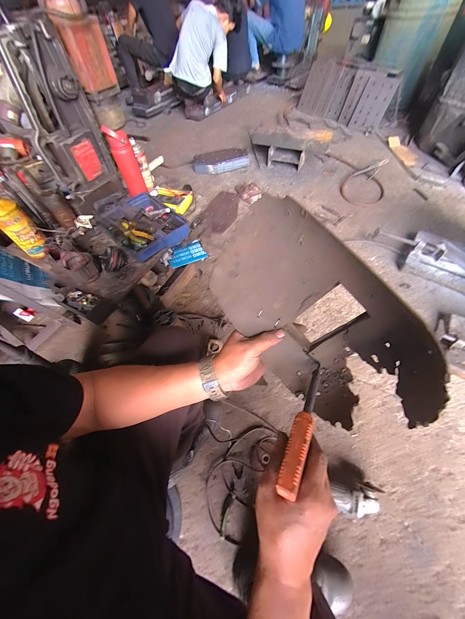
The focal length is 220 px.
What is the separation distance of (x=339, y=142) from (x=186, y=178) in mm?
1422

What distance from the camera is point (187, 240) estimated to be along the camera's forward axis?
88.7 centimetres

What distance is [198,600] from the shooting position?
0.364m

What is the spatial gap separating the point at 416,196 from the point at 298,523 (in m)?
1.955

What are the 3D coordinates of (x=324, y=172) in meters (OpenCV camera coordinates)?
(0.688, -1.030, 1.671)

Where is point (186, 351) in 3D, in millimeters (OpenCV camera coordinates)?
(-90, 83, 443)

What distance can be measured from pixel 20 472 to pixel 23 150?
1.328 meters

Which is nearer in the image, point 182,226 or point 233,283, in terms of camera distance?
point 233,283

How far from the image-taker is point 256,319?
35.6 centimetres

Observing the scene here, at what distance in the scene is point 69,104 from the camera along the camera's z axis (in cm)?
71.8

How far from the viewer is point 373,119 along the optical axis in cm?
202.4

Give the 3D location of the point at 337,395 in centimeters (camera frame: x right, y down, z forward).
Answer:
(15.0, 12.4, 32.0)

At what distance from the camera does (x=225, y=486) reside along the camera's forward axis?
69.1cm

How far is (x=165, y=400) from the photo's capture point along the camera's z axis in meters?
0.348

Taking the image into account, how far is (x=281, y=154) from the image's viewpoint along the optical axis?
5.568 feet

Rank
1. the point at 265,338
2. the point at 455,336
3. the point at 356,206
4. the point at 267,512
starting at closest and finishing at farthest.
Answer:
the point at 267,512 → the point at 265,338 → the point at 455,336 → the point at 356,206

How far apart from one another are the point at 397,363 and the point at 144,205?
978 mm

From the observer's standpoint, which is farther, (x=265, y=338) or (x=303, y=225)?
(x=265, y=338)

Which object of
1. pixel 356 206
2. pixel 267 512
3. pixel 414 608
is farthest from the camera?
pixel 356 206

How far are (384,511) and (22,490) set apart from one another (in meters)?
0.877

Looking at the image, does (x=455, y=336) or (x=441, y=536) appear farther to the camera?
(x=455, y=336)

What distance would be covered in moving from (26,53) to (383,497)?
1619 millimetres

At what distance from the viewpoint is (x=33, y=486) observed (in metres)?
0.202
